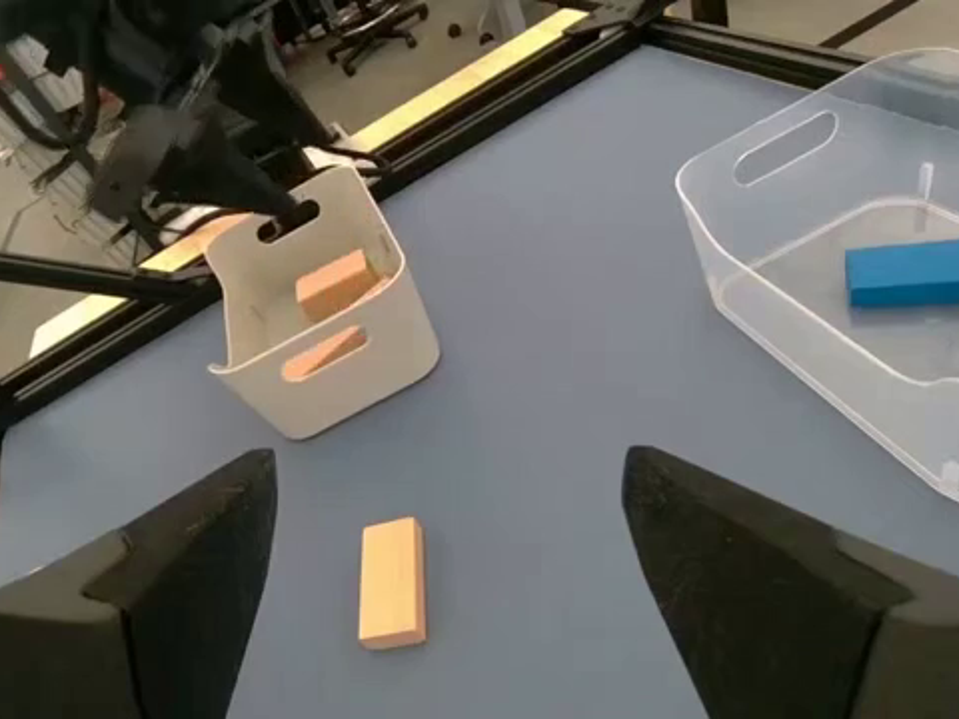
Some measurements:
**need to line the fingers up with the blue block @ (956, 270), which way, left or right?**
Right.

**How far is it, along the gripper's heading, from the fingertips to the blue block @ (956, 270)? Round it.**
19 centimeters.

